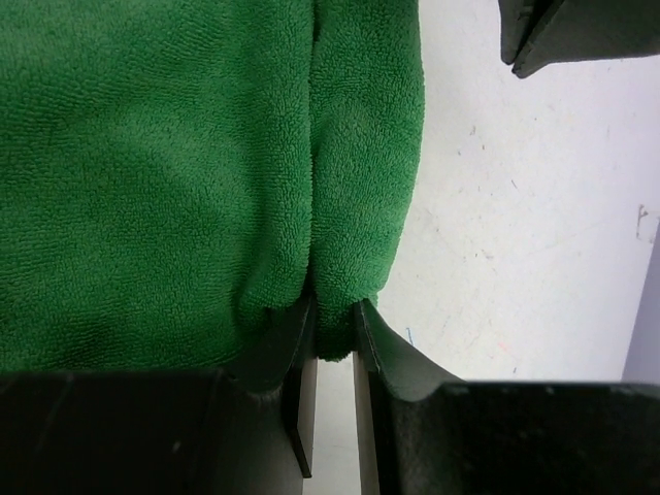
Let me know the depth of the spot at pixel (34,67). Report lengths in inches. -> around 4.0 in
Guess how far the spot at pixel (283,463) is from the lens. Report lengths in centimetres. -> around 6.4 cm
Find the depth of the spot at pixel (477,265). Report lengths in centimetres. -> around 26.4 cm
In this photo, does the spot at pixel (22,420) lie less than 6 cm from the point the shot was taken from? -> yes
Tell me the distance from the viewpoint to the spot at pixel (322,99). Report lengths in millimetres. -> around 137 mm
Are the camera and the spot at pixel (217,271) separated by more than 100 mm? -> yes
